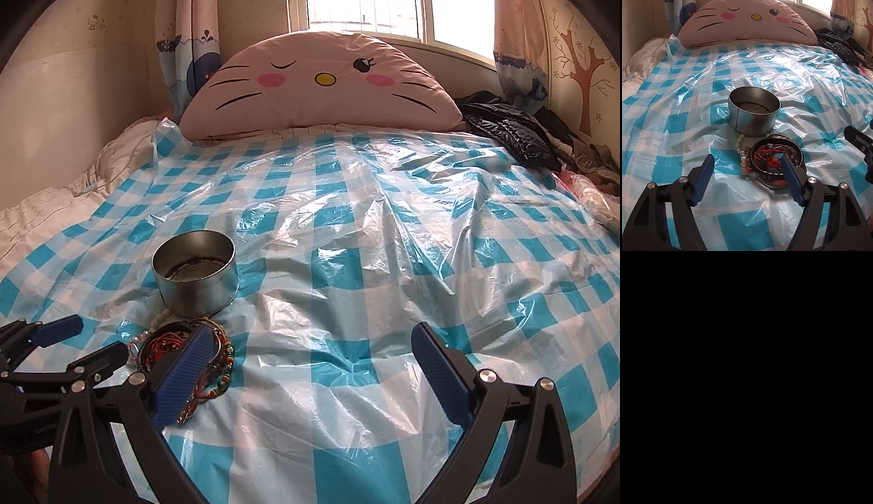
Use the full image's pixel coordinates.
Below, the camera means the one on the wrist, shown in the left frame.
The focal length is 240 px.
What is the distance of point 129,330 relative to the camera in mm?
206

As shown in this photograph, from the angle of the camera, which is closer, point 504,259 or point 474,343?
point 474,343

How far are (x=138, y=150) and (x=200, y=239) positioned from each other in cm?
60.9

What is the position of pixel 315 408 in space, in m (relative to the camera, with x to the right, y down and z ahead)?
(0.004, 0.108, 0.144)

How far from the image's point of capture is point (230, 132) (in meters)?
0.820

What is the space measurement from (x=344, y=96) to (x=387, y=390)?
0.866 metres

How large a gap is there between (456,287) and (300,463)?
219 millimetres

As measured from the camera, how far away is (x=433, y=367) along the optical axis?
0.084 m

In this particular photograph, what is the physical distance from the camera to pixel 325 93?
727mm

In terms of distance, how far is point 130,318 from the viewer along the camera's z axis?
22.2 centimetres

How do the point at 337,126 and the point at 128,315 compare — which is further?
the point at 337,126

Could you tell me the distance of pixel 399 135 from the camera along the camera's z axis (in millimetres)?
695

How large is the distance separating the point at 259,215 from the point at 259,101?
0.628 m

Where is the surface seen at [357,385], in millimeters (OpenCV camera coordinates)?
(36, 102, 164)

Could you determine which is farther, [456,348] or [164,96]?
[164,96]

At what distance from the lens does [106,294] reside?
25.4 centimetres

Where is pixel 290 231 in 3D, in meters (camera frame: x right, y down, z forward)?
(-0.028, -0.028, 0.333)

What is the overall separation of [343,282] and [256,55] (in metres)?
0.930

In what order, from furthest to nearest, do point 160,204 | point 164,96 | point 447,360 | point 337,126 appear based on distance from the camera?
point 164,96, point 337,126, point 160,204, point 447,360

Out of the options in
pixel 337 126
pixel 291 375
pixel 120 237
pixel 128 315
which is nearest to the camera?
pixel 291 375

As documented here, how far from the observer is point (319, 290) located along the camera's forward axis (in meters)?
0.246

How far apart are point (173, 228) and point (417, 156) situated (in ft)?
1.957

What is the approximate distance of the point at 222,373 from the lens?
17.6 centimetres
